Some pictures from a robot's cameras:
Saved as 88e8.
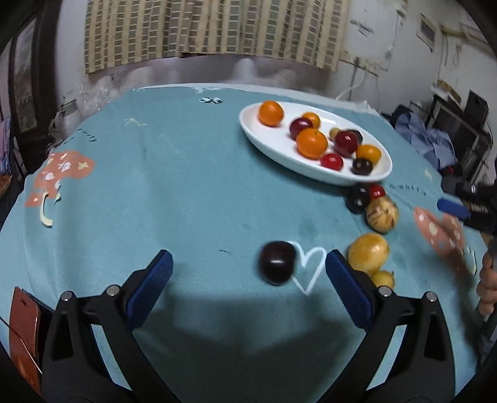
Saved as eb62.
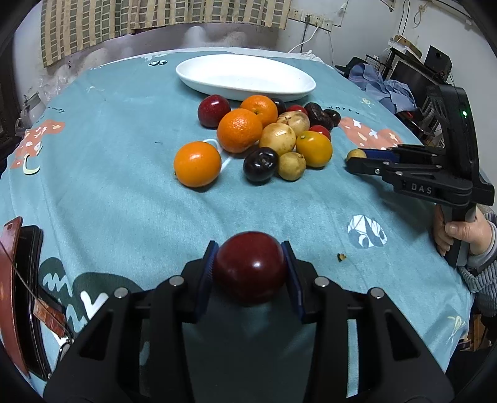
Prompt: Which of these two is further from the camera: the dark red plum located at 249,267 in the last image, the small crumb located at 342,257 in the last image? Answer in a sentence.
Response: For the dark red plum located at 249,267 in the last image versus the small crumb located at 342,257 in the last image, the deeper object is the small crumb.

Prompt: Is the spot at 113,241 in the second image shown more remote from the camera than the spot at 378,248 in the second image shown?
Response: no

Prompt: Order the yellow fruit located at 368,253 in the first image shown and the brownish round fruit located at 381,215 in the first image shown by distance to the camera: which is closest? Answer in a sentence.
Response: In the depth comparison of the yellow fruit located at 368,253 in the first image shown and the brownish round fruit located at 381,215 in the first image shown, the closer one is the yellow fruit.

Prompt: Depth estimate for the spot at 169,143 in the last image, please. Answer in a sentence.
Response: The z-distance from the camera to the spot at 169,143 in the last image is 18.5 cm.

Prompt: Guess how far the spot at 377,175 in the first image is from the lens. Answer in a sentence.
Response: The spot at 377,175 in the first image lies at roughly 23.1 cm from the camera.

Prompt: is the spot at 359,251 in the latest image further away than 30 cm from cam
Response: no

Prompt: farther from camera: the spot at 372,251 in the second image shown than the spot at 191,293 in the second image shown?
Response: yes

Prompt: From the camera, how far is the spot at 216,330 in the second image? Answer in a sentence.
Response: The distance from the camera to the spot at 216,330 in the second image is 9.1 cm.

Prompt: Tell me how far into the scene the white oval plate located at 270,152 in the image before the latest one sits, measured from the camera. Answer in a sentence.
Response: The camera is separated from the white oval plate located at 270,152 in the image before the latest one by 21.1 cm.

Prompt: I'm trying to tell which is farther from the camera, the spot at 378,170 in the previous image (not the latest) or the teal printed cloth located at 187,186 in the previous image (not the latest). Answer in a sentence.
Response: Comparing how far the spot at 378,170 in the previous image (not the latest) and the teal printed cloth located at 187,186 in the previous image (not the latest) are from the camera, the farther is the spot at 378,170 in the previous image (not the latest).

